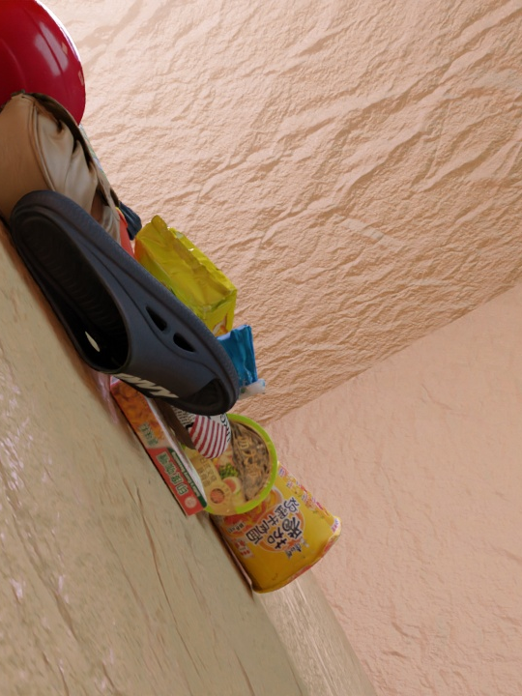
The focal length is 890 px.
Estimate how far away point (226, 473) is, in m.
0.97
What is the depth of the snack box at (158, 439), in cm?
90.6
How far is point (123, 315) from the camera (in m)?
0.74
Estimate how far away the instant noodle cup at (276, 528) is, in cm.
108.3
